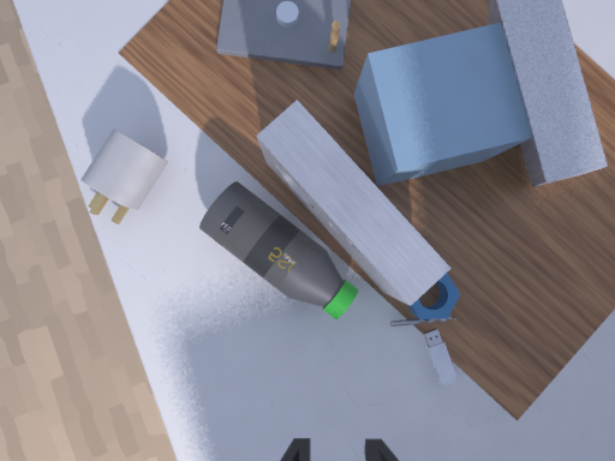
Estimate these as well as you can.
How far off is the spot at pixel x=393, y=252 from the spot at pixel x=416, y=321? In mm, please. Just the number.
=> 109
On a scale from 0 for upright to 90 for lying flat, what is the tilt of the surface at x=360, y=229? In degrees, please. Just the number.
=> 90
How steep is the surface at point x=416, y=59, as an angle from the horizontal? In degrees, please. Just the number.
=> 0
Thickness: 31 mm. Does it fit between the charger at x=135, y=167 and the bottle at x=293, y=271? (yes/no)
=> yes
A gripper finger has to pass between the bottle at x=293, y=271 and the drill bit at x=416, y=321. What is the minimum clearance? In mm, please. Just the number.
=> 42
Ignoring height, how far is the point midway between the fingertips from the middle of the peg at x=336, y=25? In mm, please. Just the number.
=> 229
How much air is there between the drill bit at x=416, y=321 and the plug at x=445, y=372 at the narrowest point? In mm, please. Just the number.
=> 5
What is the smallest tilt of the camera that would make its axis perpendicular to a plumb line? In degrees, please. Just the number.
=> 87
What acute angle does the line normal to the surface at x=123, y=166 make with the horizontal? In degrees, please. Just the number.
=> 87
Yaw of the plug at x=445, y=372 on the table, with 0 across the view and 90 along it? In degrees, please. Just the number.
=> 70
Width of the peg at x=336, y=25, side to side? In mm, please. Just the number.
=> 7
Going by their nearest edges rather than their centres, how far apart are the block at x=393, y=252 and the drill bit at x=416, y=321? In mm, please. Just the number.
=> 24
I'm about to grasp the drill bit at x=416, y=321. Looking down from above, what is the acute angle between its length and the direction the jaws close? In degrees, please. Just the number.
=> 6
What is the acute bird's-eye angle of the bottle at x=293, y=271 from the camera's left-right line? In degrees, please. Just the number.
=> 38
